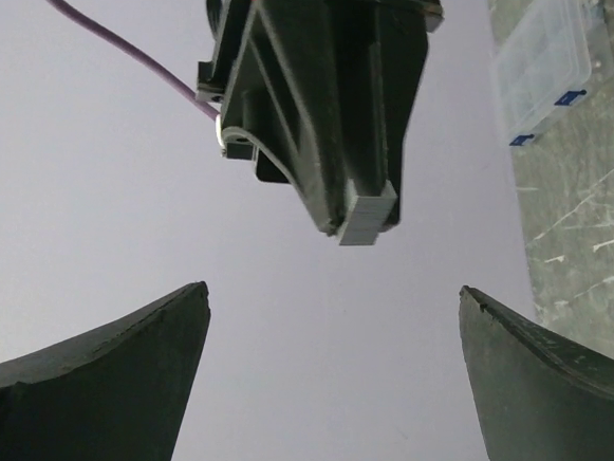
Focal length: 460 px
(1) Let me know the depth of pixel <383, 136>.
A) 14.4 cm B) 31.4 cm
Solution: A
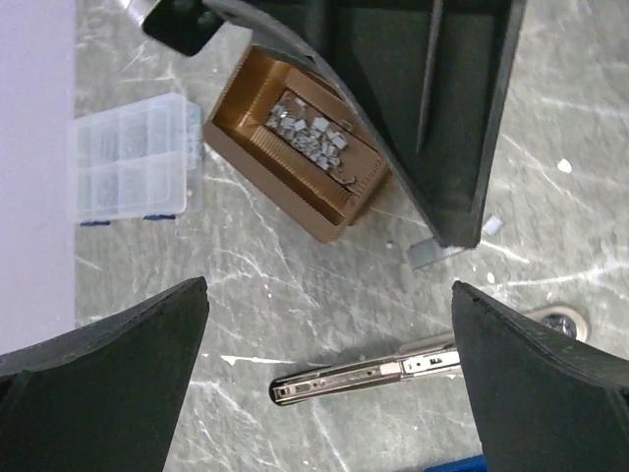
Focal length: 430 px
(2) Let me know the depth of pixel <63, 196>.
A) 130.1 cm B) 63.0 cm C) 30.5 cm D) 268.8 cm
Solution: B
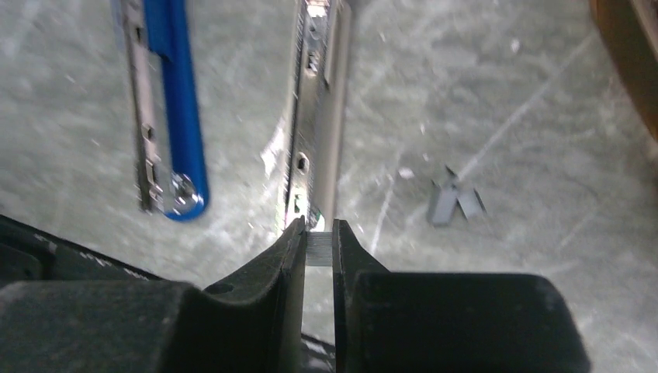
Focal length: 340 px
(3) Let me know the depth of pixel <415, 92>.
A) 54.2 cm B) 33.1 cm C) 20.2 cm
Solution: C
